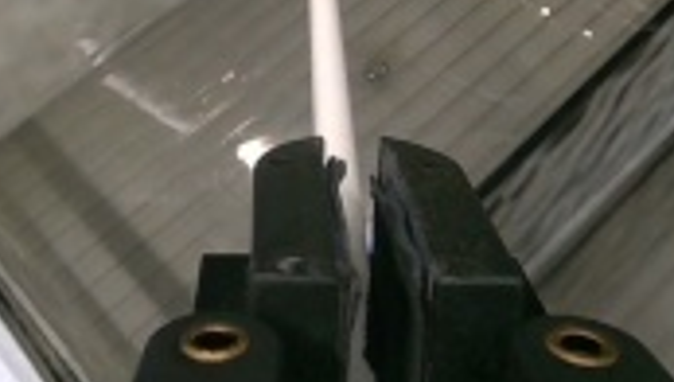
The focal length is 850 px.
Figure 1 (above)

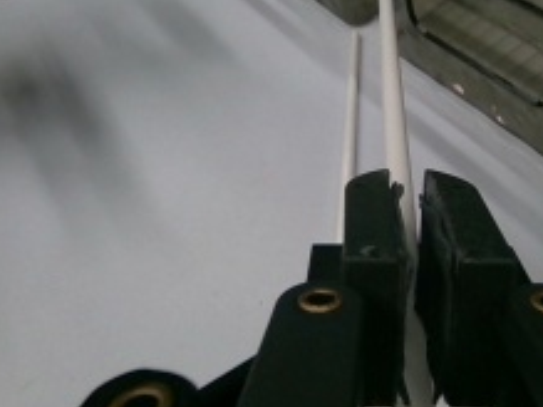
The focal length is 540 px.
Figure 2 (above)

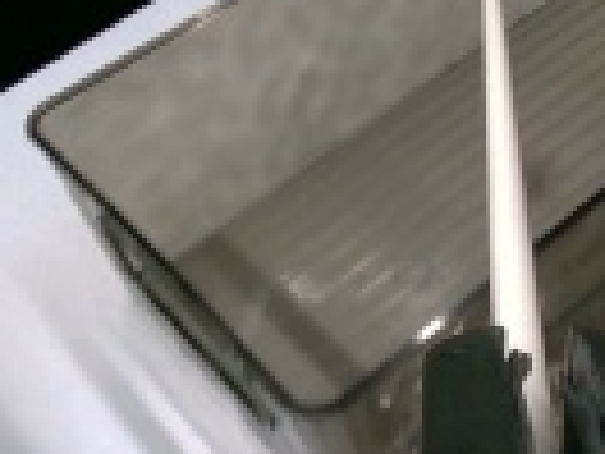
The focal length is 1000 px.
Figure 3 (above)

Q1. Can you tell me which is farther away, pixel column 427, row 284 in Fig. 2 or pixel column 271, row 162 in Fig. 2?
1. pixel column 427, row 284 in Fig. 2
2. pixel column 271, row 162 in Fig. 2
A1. 2.

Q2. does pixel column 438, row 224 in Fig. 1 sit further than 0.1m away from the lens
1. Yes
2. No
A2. 2.

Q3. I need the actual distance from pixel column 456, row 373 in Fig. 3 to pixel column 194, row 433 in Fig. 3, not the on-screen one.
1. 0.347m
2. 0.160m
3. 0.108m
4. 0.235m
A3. 4.

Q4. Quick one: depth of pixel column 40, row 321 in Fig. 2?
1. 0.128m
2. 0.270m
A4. 2.

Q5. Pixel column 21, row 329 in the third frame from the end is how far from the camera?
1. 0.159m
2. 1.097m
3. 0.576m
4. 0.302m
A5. 1.

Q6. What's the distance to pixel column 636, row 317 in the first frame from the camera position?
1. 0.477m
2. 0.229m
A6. 2.

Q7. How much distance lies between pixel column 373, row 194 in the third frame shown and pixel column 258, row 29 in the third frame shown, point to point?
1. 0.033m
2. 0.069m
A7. 2.

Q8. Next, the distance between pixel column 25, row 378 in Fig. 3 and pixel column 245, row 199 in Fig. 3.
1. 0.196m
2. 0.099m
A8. 2.

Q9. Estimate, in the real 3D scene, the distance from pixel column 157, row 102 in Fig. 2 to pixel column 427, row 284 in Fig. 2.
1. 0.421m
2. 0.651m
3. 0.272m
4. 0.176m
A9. 3.

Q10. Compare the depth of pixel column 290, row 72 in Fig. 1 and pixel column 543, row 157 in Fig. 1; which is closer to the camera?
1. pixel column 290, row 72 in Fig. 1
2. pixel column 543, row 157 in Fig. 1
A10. 2.

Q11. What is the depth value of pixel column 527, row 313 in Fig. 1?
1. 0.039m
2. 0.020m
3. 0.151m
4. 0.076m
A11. 4.

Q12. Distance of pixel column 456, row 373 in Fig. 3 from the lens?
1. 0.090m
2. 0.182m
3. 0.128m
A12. 1.

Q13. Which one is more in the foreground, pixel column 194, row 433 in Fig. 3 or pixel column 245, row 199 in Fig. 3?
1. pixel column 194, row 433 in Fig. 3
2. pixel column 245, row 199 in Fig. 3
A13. 1.

